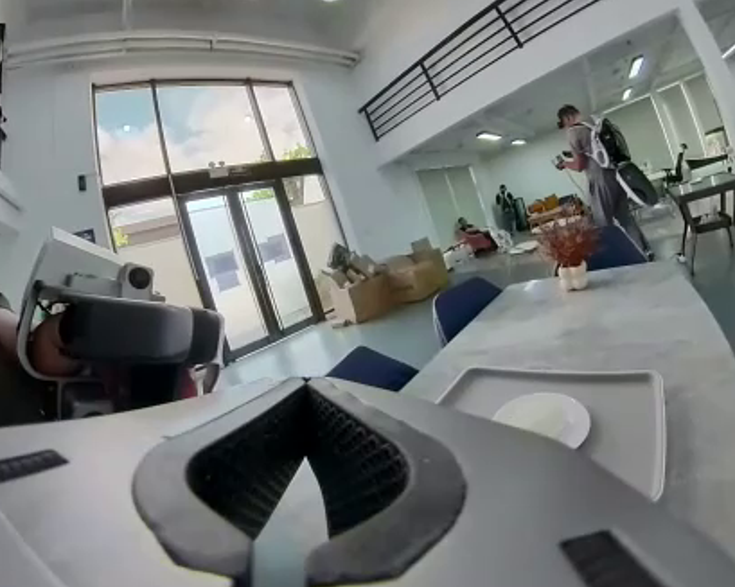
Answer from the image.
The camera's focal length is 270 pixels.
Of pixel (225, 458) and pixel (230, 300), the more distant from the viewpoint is pixel (230, 300).
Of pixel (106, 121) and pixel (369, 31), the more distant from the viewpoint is pixel (369, 31).
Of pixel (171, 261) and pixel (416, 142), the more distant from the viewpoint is pixel (416, 142).
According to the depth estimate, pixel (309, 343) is three hundred forty-nine centimetres from the camera.
